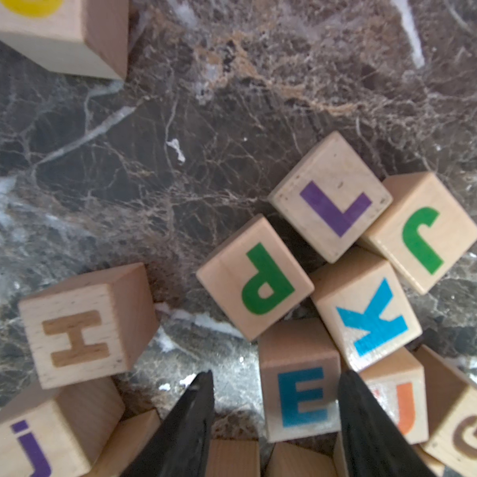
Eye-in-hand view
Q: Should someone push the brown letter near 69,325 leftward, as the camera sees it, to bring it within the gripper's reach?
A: no
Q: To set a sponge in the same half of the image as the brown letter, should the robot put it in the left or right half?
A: left
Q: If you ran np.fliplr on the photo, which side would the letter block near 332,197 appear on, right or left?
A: left
